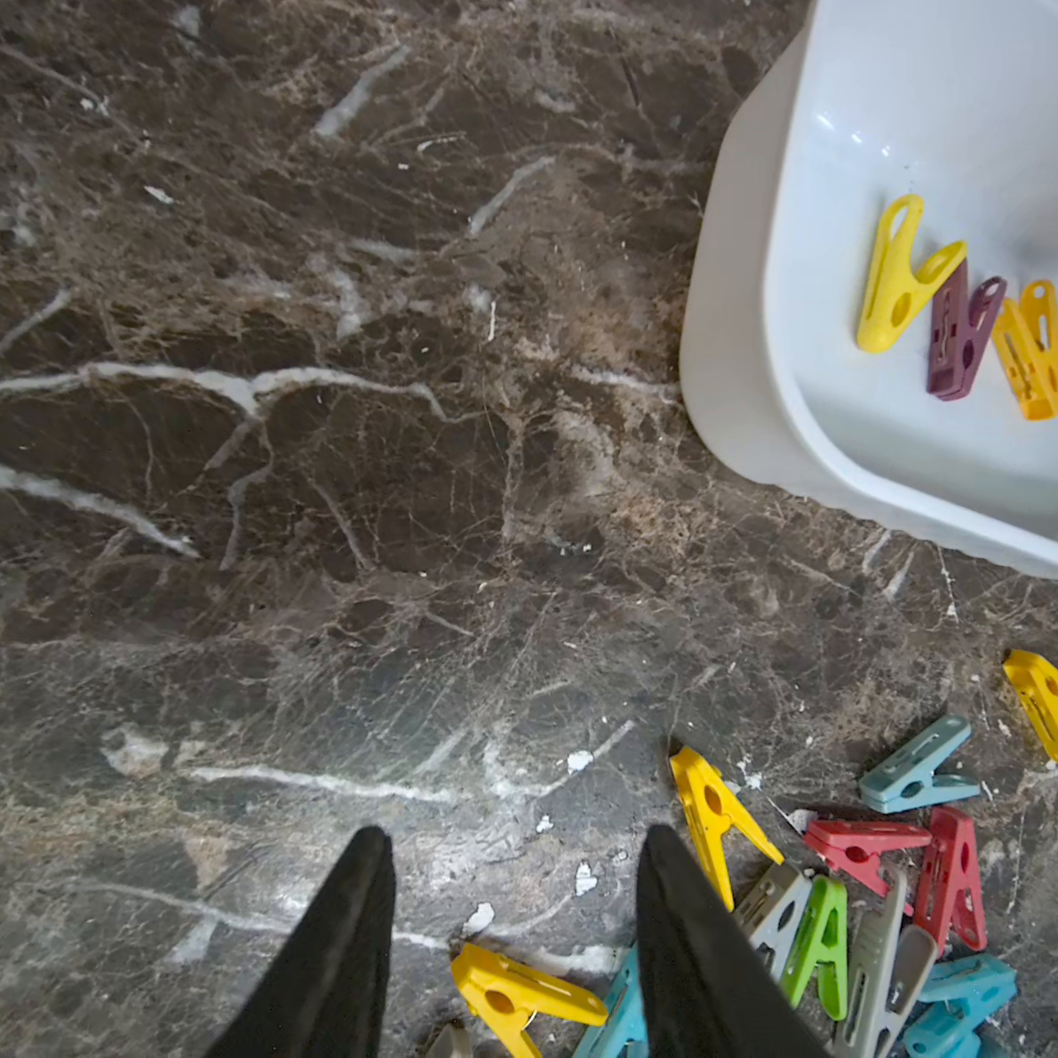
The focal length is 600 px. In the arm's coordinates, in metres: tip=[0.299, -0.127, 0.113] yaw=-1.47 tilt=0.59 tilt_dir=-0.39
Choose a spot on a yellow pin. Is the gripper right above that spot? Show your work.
Yellow pin: pixel (1026, 327)
Spot straight below the gripper: (417, 705)
Error right in the picture ~ 0.257 m
Error up in the picture ~ 0.135 m
Picture right, in the arm's axes = (cos(yaw), sin(yaw)) = (cos(-1.47), sin(-1.47)) = (0.101, -0.995)
Picture up, in the arm's axes = (-sin(yaw), cos(yaw)) = (0.995, 0.101)
Move = error right * picture right + error up * picture up = 0.257 * (0.101, -0.995) + 0.135 * (0.995, 0.101) = (0.160, -0.242) m
Target = tip + move = (0.299, -0.127) + (0.160, -0.242) = (0.459, -0.369) m
Distance to move = sqrt(0.160**2 + (-0.242)**2) = 0.290 m
Lined up (within 0.02 m)? 0.290 >= 0.02, so no
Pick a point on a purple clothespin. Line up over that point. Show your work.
Purple clothespin: pixel (966, 312)
Spot straight below the gripper: (417, 705)
Error right in the picture ~ 0.221 m
Error up in the picture ~ 0.136 m
Picture right, in the arm's axes = (cos(yaw), sin(yaw)) = (cos(-1.47), sin(-1.47)) = (0.101, -0.995)
Picture up, in the arm's axes = (-sin(yaw), cos(yaw)) = (0.995, 0.101)
Move = error right * picture right + error up * picture up = 0.221 * (0.101, -0.995) + 0.136 * (0.995, 0.101) = (0.158, -0.206) m
Target = tip + move = (0.299, -0.127) + (0.158, -0.206) = (0.457, -0.333) m
Distance to move = sqrt(0.158**2 + (-0.206)**2) = 0.260 m
Already lined up (within 0.02 m)? 0.260 >= 0.02, so no
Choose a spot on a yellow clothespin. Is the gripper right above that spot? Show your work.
Yellow clothespin: pixel (718, 811)
Spot straight below the gripper: (417, 705)
Error right in the picture ~ 0.105 m
Error up in the picture ~ -0.041 m
Picture right, in the arm's axes = (cos(yaw), sin(yaw)) = (cos(-1.47), sin(-1.47)) = (0.101, -0.995)
Picture up, in the arm's axes = (-sin(yaw), cos(yaw)) = (0.995, 0.101)
Move = error right * picture right + error up * picture up = 0.105 * (0.101, -0.995) + (-0.041) * (0.995, 0.101) = (-0.030, -0.109) m
Target = tip + move = (0.299, -0.127) + (-0.030, -0.109) = (0.269, -0.236) m
Distance to move = sqrt((-0.030)**2 + (-0.109)**2) = 0.113 m
Lined up (within 0.02 m)? 0.113 >= 0.02, so no
